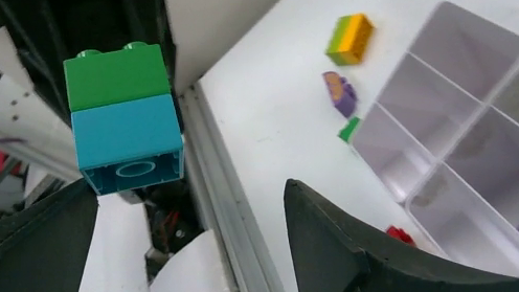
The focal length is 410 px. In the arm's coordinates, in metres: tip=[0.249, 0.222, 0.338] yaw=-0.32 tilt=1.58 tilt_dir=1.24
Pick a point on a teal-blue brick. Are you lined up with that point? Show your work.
Teal-blue brick: pixel (127, 142)
Where the gripper would land if lowered vertically: (189, 186)
Gap right in the image ≈ 0.007 m (as if seen from straight overhead; perspective puts the point's pixel left of the landing spot)
Gap up in the image ≈ -0.006 m (as if seen from straight overhead; perspective puts the point's pixel above the landing spot)
Image right, in the arm's axes = (cos(yaw), sin(yaw)) = (cos(-0.32), sin(-0.32)) = (0.949, -0.315)
Image up, in the arm's axes = (-sin(yaw), cos(yaw)) = (0.315, 0.949)
Move = gap right × image right + gap up × image up = 0.007 × (0.949, -0.315) + (-0.006) × (0.315, 0.949) = (0.005, -0.008) m
Target = tip + move = (0.249, 0.222) + (0.005, -0.008) = (0.254, 0.214) m
Length of the move = √(0.005² + (-0.008)²) = 0.009 m
Lined up (within 0.02 m)? 0.009 < 0.02, so yes
